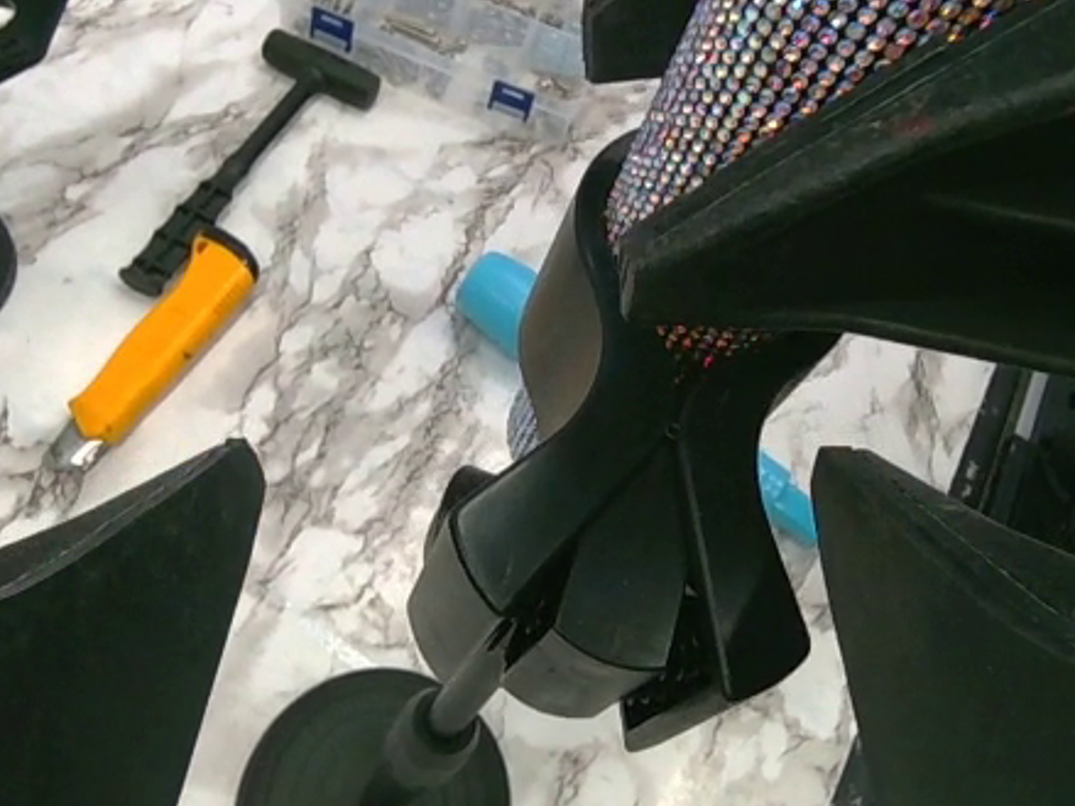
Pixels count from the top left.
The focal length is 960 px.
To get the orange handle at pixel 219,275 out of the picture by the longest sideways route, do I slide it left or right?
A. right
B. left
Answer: A
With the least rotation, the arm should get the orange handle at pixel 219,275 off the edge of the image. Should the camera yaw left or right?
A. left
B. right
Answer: B
